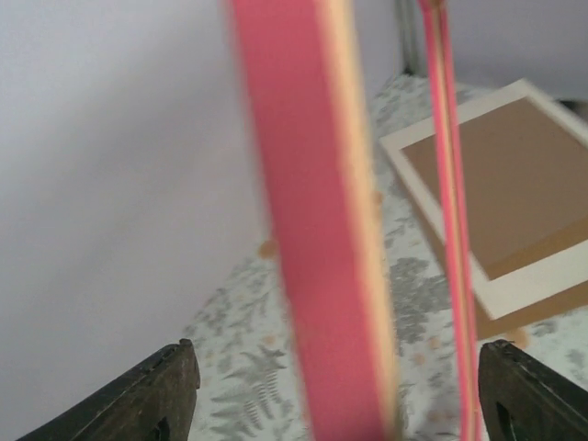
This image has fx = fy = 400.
- How far away does the spot at pixel (50, 288) sit from the point where this was shot? Tell me briefly.
- Its depth is about 47.6 centimeters.
- Calculate the distance from the spot at pixel (50, 288) to the spot at pixel (528, 391). Tell me briefly.
- The distance is about 52.1 centimeters.
- From the camera's point of view, which is nearer: the spot at pixel (114, 310) or the spot at pixel (403, 138)? Tell me briefly.
- The spot at pixel (114, 310), I think.
- Tell me the distance from the viewpoint to the spot at pixel (38, 220). Tell me briefly.
- That's 44.2 centimeters.
- What distance is the spot at pixel (430, 371) from the camera at? Tell me briefly.
- That's 48.4 centimeters.
- The spot at pixel (528, 391) — depth? Tell me briefly.
- It's 6.6 centimeters away.
- camera to the spot at pixel (334, 64) distance pls
Tell me briefly.
- Close to 7.4 centimeters.
